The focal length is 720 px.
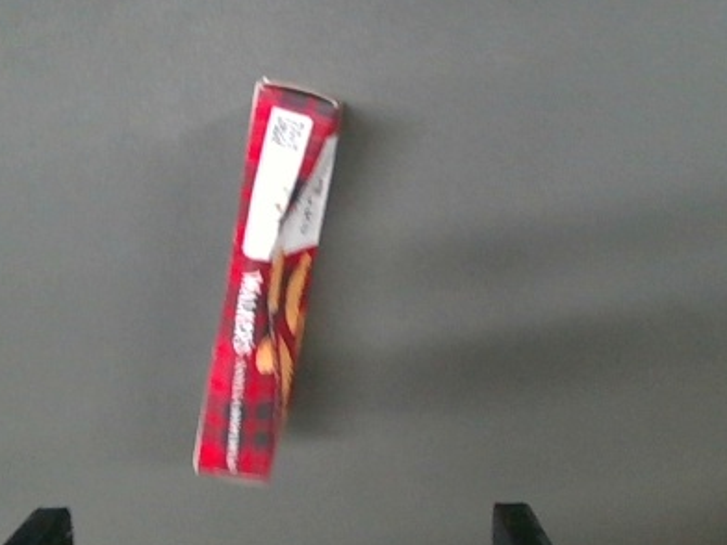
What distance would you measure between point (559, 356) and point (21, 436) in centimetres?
37.0

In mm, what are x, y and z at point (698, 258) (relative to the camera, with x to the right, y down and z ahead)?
(211, -9, 462)

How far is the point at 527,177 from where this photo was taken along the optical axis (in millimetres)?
450

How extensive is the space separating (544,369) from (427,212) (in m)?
0.131

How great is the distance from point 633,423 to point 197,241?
312 mm

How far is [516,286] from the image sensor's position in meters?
0.465

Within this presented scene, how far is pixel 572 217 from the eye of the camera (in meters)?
0.456

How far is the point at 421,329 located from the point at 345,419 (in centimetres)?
8.1

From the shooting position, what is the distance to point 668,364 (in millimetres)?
477

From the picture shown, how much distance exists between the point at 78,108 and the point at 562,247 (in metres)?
0.315

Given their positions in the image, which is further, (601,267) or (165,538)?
(165,538)

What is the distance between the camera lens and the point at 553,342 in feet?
1.553

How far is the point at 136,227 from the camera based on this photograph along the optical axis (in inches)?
17.95

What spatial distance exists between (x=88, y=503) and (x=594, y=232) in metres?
0.391

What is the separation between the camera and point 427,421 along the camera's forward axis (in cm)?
48.5

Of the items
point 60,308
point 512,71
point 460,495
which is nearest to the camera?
point 512,71

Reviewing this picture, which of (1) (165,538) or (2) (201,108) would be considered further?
(1) (165,538)

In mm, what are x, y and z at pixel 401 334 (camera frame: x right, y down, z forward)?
(25, 41, 472)

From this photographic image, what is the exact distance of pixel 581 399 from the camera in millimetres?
482

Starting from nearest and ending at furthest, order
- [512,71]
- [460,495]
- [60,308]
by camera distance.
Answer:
[512,71], [60,308], [460,495]

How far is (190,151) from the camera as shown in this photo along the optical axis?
0.446 m

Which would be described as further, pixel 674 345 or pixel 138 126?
pixel 674 345

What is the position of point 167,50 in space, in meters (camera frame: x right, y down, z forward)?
(-0.119, -0.134, 0.433)
